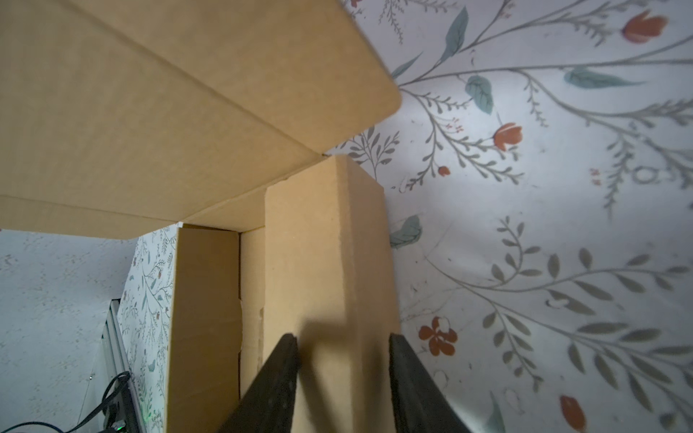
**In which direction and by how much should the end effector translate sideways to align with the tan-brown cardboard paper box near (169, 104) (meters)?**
left 0.046

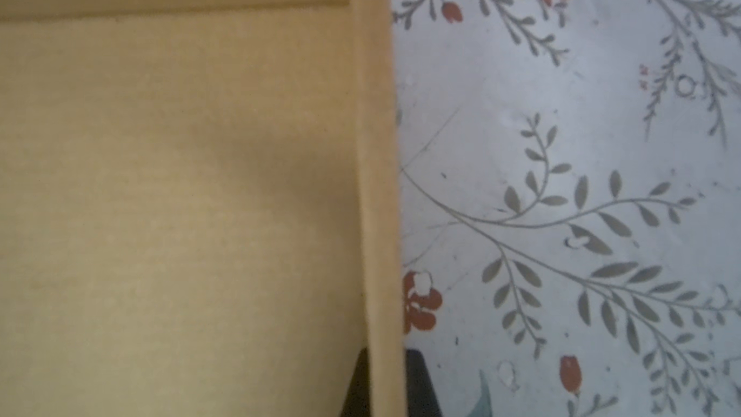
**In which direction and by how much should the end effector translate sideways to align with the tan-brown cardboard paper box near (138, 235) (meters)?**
left 0.068

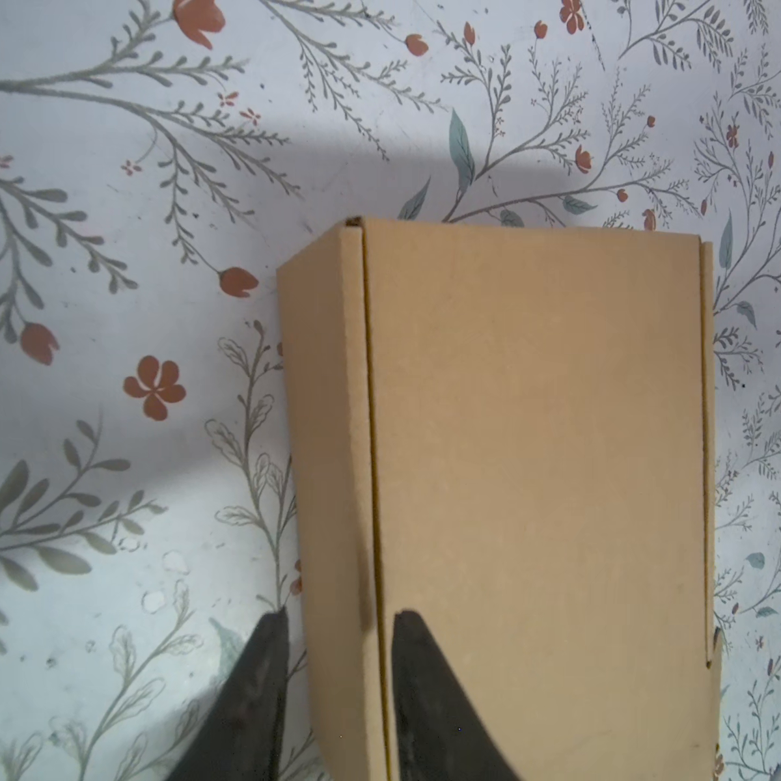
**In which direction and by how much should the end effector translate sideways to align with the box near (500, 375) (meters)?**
right 0.041

